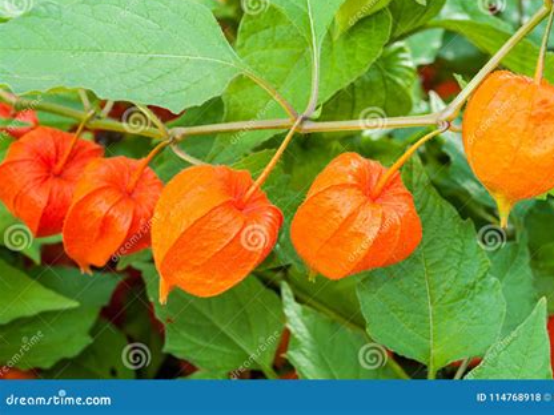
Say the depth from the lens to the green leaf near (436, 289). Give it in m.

Estimated at 0.624 metres.

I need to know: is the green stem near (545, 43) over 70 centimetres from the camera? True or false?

False

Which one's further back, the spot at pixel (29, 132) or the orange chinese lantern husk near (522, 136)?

The spot at pixel (29, 132) is further away.

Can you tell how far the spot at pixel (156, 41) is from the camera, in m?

About 0.568 metres.

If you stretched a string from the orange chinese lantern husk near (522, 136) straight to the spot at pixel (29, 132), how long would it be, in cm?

My estimate is 23.9 centimetres.

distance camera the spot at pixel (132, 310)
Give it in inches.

Somewhere near 31.2 inches.

